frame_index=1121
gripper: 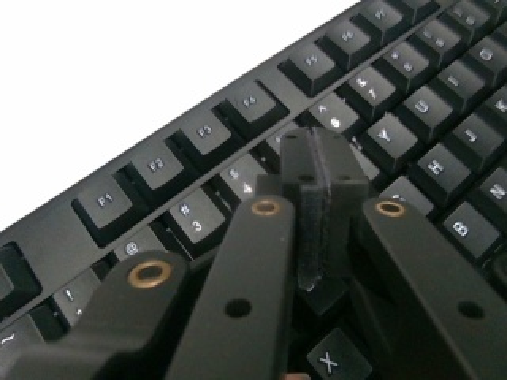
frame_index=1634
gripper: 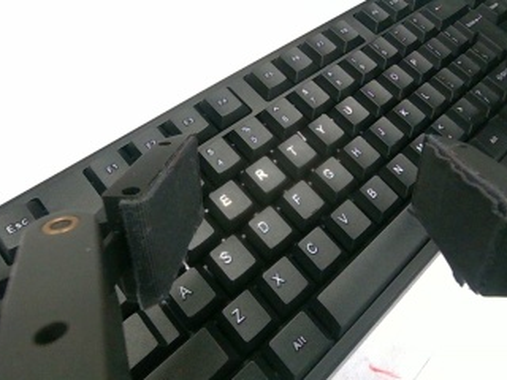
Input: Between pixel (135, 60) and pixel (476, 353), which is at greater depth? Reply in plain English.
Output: Of pixel (135, 60) and pixel (476, 353), the more remote from the camera is pixel (135, 60).
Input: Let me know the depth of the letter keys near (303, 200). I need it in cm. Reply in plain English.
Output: Measured from the camera, the letter keys near (303, 200) is 14.2cm away.
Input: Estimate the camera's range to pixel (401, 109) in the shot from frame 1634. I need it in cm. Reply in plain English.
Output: Pixel (401, 109) in the shot from frame 1634 appears at a camera distance of 16.7cm.
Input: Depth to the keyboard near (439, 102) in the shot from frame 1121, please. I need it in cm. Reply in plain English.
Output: Measured from the camera, the keyboard near (439, 102) in the shot from frame 1121 is 11.5cm away.
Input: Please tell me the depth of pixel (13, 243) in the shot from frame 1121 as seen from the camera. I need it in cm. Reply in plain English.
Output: The camera sees pixel (13, 243) in the shot from frame 1121 at a depth of 11.0cm.
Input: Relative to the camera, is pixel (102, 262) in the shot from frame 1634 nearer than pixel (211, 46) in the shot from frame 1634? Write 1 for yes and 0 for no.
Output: 1
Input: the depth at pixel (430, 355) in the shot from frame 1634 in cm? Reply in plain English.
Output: Measured from the camera, pixel (430, 355) in the shot from frame 1634 is 13.6cm away.
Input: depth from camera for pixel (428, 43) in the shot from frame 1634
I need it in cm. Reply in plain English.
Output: The distance between the lens and pixel (428, 43) in the shot from frame 1634 is 18.9cm.
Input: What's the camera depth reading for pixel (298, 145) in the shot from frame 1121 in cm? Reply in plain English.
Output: In camera coordinates, pixel (298, 145) in the shot from frame 1121 has a depth of 9.7cm.
